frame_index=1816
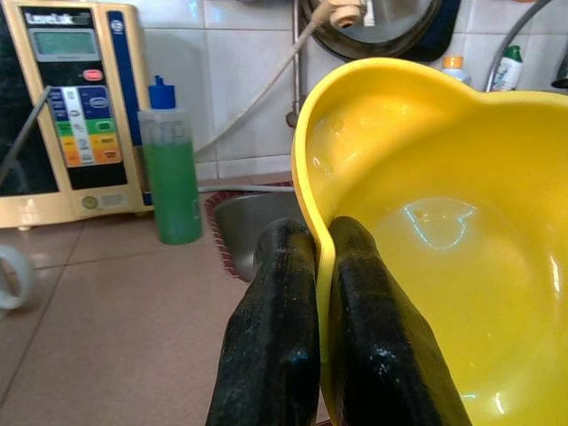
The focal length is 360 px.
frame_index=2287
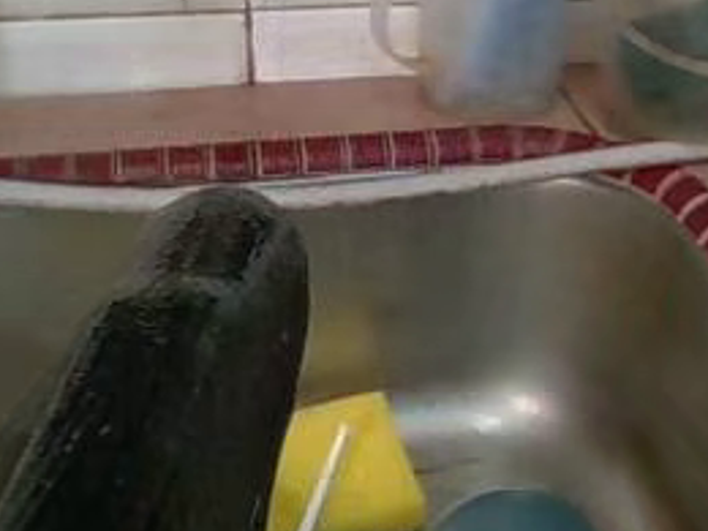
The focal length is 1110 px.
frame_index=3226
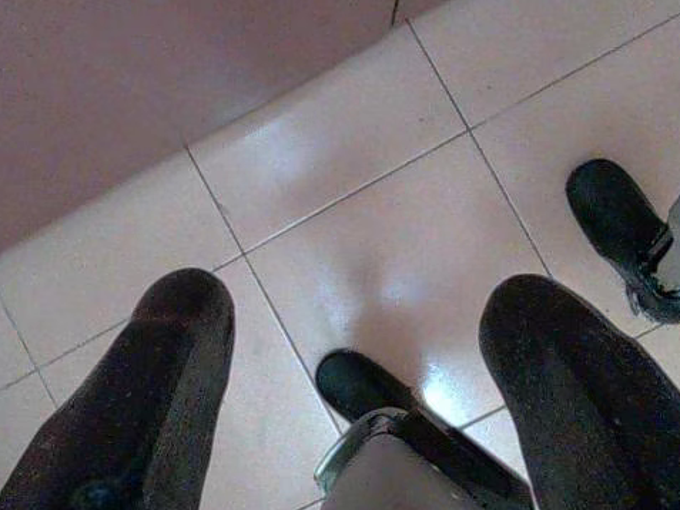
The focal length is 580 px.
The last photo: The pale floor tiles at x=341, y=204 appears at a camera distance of 0.660 metres.
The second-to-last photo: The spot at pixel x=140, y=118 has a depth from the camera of 0.505 metres.
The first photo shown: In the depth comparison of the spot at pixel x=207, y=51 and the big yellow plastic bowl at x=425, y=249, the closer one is the big yellow plastic bowl at x=425, y=249.
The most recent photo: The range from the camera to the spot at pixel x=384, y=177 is 0.656 metres.
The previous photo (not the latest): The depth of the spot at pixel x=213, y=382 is 0.075 metres.
